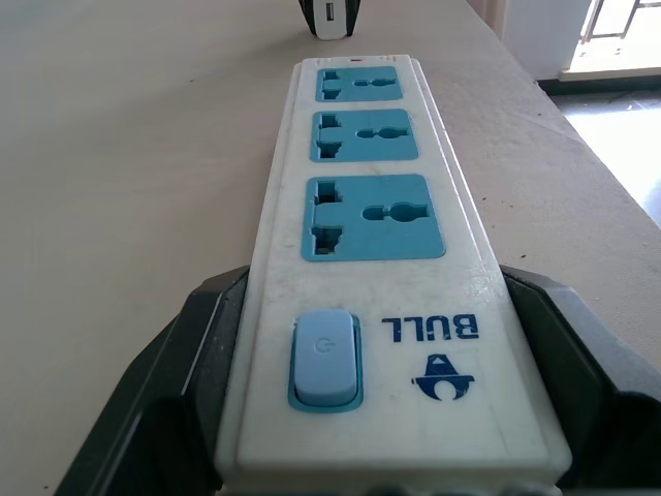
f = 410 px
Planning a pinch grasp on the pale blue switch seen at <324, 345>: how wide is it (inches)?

That'd be about 0.4 inches.

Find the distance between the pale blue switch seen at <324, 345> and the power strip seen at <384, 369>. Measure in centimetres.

About 1.2 centimetres.

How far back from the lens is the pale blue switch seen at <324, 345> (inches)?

It's roughly 2.9 inches from the lens.

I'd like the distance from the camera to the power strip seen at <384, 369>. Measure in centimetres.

The depth is 7.3 centimetres.

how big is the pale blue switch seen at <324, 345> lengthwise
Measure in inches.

I'd say 0.7 inches.

